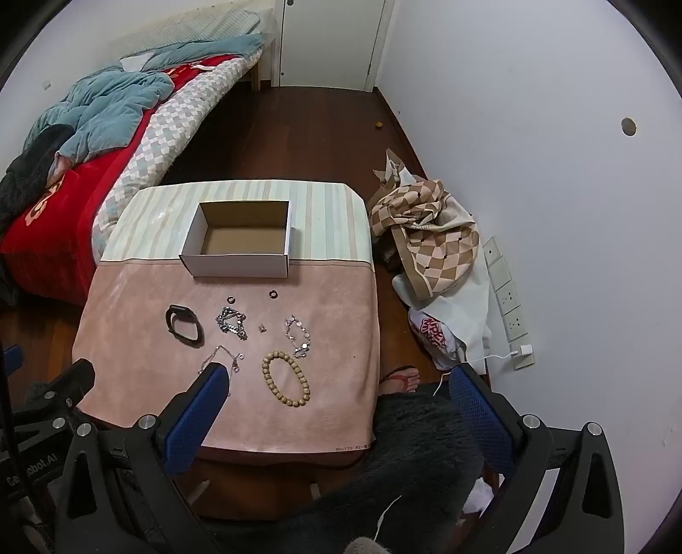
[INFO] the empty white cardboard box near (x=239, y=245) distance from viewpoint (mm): 462
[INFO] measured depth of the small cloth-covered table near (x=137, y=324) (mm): 363
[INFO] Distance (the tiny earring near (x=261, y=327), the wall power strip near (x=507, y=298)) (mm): 730
